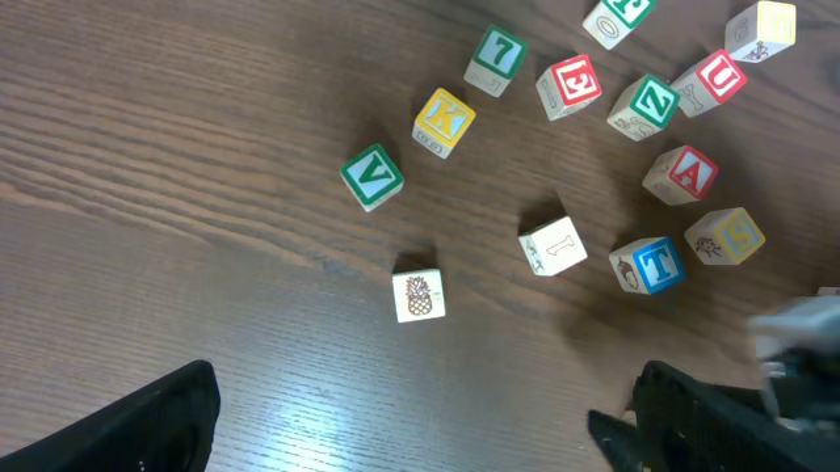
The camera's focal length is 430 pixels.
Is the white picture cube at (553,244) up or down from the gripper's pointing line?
Down
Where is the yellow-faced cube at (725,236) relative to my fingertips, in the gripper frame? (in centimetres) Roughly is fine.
21 cm right / 6 cm down / 19 cm forward
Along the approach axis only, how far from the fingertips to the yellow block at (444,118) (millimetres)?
210 mm
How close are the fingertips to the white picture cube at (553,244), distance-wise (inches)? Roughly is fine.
8 in
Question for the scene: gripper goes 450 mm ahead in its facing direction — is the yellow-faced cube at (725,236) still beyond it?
No
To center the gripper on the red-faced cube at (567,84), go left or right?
Right
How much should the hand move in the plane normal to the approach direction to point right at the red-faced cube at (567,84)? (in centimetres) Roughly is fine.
10 cm right / 4 cm up
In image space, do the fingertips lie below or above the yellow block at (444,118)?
Below
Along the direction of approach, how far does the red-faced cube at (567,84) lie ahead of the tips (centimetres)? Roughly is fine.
23 cm
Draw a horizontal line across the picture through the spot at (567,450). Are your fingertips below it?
No
